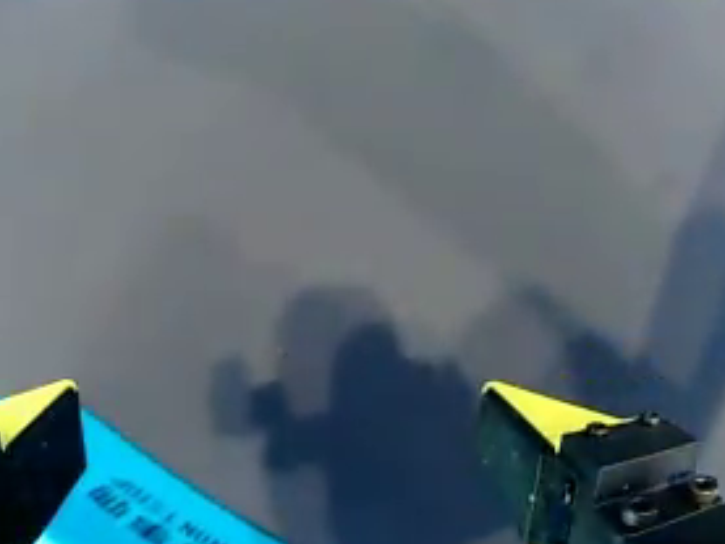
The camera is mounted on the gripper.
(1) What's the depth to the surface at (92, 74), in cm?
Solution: 35.2
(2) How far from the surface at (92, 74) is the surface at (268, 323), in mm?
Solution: 225
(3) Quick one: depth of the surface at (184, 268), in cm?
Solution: 33.0
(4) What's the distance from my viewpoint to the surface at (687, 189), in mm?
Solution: 335
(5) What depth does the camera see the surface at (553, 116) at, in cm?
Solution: 34.3
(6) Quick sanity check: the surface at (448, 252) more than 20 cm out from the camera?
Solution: yes
